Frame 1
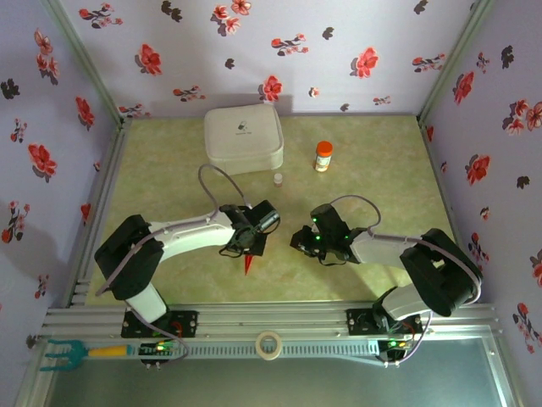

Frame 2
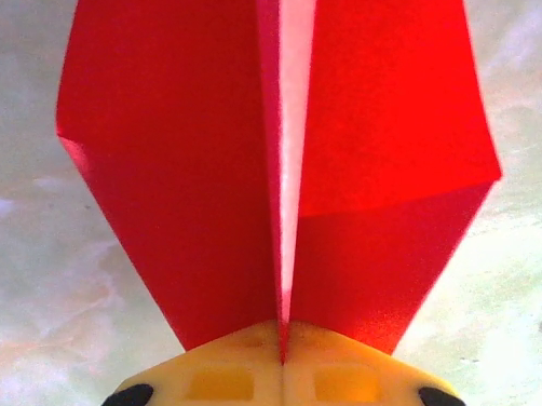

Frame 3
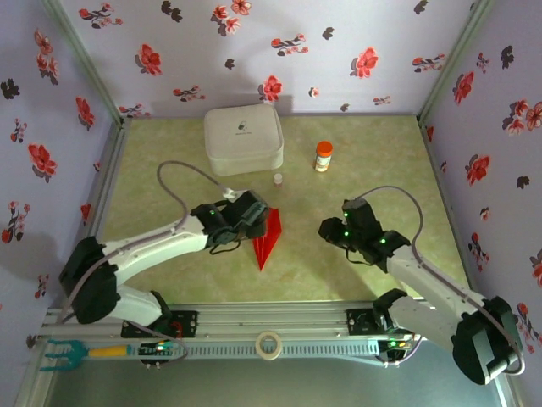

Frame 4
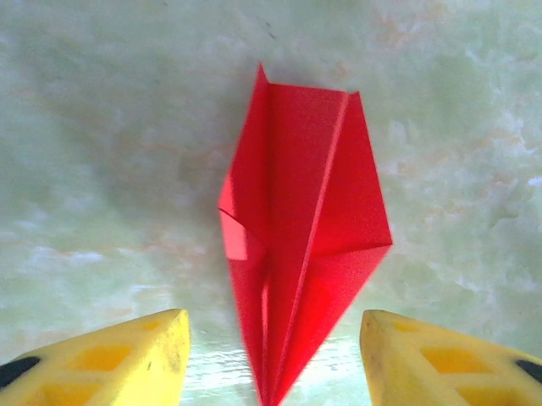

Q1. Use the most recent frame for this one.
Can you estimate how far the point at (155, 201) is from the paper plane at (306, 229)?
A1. 3.5 inches

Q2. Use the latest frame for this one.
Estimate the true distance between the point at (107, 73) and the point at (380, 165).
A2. 7.1 inches

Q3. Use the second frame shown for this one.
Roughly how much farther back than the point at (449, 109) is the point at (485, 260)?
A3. 2.0 inches

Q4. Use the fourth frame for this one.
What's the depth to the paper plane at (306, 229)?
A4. 6.6 inches

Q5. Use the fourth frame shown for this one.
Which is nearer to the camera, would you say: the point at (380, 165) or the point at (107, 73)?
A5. the point at (107, 73)

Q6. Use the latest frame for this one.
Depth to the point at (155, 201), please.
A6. 7.6 inches

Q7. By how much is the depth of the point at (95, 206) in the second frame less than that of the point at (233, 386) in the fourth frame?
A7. 3.2 inches

